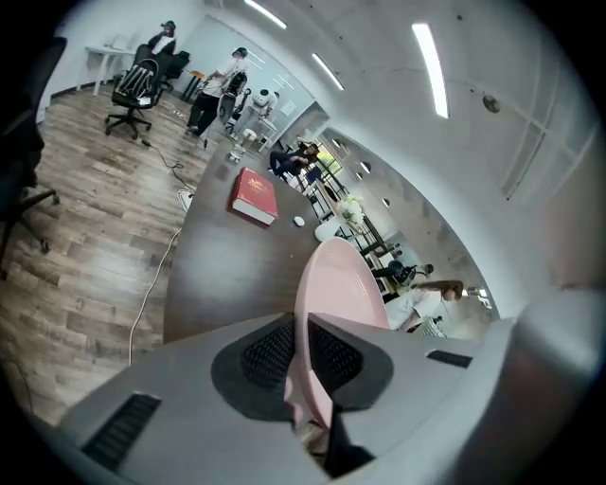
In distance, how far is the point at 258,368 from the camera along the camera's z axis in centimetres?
6.5

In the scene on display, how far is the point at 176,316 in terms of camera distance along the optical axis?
18.3cm

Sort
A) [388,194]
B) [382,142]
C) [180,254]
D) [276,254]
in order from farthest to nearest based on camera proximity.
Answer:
[388,194], [382,142], [276,254], [180,254]

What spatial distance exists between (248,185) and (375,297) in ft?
1.75

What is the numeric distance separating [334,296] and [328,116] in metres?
5.91

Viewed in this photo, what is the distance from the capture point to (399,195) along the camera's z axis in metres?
4.31

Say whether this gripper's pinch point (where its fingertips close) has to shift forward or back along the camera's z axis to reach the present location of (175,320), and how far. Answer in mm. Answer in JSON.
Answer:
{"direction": "forward", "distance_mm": 68}

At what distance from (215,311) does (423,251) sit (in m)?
5.64

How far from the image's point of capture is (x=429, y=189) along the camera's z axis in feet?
6.66

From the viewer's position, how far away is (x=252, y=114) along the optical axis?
7.716ft

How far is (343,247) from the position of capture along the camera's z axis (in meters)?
0.17

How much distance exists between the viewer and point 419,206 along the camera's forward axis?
3.90 metres

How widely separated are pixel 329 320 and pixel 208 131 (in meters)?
3.47

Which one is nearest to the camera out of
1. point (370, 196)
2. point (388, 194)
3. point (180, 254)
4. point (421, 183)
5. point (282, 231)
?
point (180, 254)

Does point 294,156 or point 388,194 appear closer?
point 294,156

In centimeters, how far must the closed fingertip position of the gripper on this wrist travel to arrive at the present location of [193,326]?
23.1

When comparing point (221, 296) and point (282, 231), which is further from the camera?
point (282, 231)

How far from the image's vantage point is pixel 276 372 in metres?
0.08

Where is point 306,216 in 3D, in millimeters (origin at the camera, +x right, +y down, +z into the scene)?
(36, -179, 897)

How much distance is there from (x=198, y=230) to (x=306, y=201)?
0.90 m

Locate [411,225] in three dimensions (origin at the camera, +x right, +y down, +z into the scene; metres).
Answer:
(3.853, -0.654, 4.247)

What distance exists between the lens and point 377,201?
5.04 m

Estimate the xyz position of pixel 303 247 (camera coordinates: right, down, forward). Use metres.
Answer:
(0.013, 0.014, 0.642)

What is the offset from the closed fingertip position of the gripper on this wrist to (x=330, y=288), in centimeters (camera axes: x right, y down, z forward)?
(2.5, -0.6, 4.1)

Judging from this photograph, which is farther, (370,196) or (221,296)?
(370,196)

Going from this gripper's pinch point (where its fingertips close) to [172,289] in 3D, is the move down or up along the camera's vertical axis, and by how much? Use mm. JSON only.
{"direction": "down", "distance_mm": 27}

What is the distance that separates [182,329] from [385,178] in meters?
5.95
